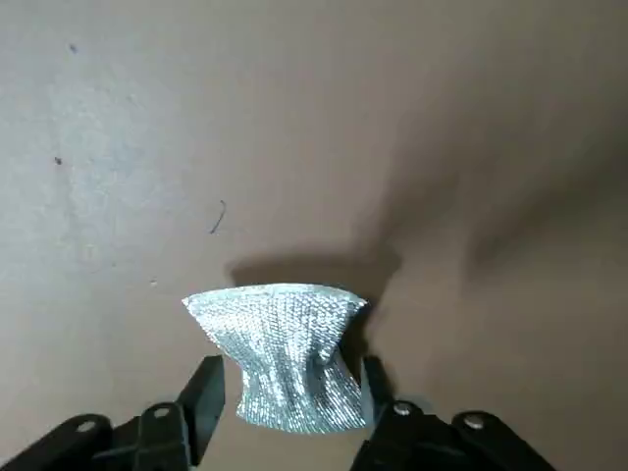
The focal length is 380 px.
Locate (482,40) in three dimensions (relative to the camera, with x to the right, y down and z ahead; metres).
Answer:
(0.066, -0.077, 0.148)

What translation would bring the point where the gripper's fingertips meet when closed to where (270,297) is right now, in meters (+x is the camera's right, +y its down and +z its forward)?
(-0.013, -0.025, 0.030)

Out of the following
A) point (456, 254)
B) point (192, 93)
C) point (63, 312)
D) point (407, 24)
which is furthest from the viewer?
point (63, 312)

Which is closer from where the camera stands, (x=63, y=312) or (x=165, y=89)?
(x=165, y=89)

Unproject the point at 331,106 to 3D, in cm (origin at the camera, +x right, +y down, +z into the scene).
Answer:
(0.7, -5.7, 16.5)

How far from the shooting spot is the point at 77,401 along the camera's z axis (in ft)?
0.910

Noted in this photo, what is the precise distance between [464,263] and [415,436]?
0.118 meters

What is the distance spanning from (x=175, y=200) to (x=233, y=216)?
31mm

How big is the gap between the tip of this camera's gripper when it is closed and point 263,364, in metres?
0.052

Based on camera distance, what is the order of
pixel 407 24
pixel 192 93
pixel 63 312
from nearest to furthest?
pixel 407 24 → pixel 192 93 → pixel 63 312

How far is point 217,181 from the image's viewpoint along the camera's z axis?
18.7cm

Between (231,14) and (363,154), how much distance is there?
8.0 centimetres

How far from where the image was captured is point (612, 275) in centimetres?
18.7

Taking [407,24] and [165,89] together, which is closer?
[407,24]

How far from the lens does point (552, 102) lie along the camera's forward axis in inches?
6.12

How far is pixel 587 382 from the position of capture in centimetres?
22.0

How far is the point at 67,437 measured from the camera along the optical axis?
95 mm

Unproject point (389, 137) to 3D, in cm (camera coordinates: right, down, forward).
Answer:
(3.3, -4.4, 16.9)

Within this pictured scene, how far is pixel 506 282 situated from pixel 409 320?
5.4 cm

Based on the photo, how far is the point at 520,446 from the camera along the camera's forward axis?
8.8 cm

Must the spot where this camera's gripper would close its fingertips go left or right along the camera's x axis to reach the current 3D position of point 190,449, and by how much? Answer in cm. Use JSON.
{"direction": "left", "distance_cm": 2.8}

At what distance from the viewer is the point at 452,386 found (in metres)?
0.231

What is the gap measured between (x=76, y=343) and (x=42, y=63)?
17.3 cm

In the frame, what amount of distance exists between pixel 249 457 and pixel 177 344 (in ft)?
0.381

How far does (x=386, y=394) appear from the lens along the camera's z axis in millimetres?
114

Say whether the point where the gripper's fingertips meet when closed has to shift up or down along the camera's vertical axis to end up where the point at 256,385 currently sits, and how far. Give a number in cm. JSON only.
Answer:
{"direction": "down", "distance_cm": 2.8}
